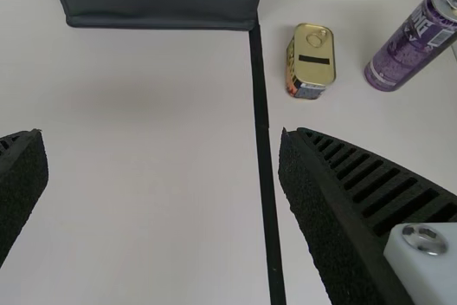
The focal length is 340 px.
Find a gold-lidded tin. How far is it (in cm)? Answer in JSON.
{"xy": [311, 51], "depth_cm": 46.8}
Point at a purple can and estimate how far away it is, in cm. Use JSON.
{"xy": [434, 26], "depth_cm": 37.4}
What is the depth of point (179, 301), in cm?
37.9
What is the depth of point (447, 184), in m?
0.444
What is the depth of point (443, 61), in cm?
52.4
